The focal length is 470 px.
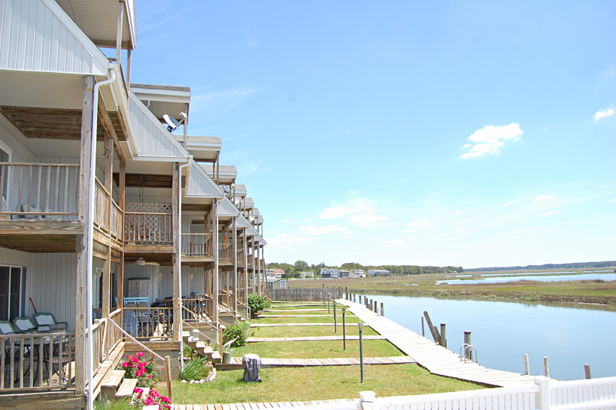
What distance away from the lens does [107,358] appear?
9.73 meters

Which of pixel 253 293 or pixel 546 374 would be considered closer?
pixel 546 374

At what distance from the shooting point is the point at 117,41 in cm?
934

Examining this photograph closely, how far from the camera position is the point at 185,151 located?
13781 millimetres

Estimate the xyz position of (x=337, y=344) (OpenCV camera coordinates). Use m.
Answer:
(1.19, 5.56, 18.69)

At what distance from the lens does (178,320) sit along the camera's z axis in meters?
12.9

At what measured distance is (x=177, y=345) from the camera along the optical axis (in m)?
12.7

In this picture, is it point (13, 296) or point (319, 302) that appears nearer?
point (13, 296)

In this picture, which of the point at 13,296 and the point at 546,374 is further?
the point at 546,374

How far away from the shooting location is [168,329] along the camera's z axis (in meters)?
13.3

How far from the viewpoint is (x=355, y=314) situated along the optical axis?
31344mm

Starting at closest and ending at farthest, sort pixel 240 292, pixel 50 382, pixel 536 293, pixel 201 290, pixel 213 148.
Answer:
pixel 50 382
pixel 213 148
pixel 201 290
pixel 240 292
pixel 536 293

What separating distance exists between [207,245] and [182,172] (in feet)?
18.2

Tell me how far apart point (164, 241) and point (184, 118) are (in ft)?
17.1

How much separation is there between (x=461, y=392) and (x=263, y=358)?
10745mm

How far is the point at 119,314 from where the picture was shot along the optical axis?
12.0 meters

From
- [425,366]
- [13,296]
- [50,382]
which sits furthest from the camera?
[425,366]

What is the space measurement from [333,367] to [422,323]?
1197cm

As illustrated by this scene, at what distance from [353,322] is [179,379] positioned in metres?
15.5

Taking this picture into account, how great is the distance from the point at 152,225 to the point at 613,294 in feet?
165

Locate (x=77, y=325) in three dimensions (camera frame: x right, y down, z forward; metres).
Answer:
(-3.46, 1.80, 7.04)

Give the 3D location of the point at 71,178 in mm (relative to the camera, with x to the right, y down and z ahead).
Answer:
(-6215, -686, 12320)

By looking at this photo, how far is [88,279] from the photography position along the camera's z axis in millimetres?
7082
